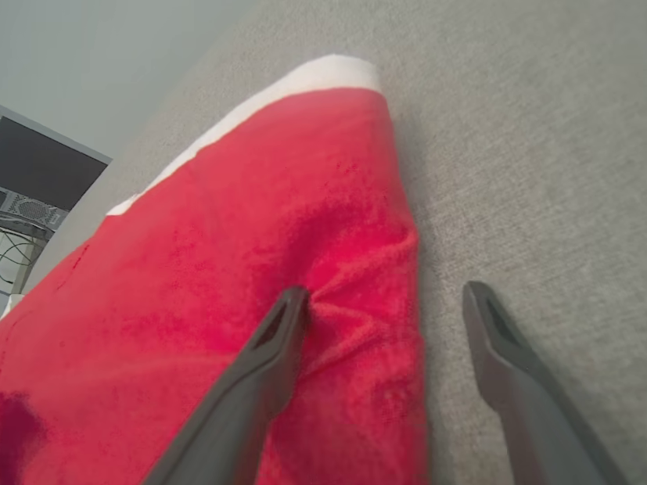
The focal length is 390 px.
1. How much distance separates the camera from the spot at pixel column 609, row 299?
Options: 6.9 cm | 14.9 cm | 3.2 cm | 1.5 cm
6.9 cm
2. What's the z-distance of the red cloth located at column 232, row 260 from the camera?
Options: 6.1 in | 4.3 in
4.3 in
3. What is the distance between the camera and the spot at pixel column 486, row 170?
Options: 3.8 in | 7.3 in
3.8 in
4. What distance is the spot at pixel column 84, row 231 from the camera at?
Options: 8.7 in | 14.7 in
14.7 in
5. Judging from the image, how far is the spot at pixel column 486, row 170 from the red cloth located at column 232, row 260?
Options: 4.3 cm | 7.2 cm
7.2 cm
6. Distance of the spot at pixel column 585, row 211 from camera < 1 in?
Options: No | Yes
No
